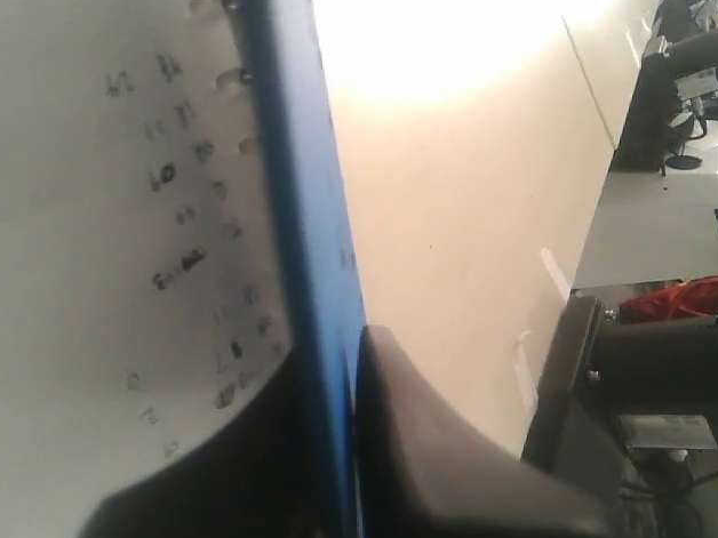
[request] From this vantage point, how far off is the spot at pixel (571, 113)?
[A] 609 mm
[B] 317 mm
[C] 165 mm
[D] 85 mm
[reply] [A] 609 mm
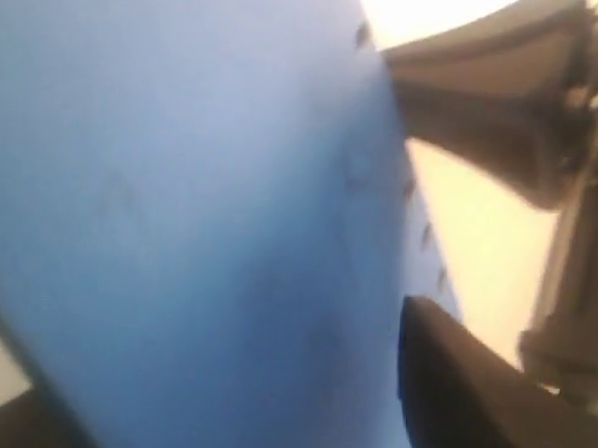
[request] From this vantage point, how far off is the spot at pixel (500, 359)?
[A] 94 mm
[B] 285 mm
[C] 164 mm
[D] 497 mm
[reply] [A] 94 mm
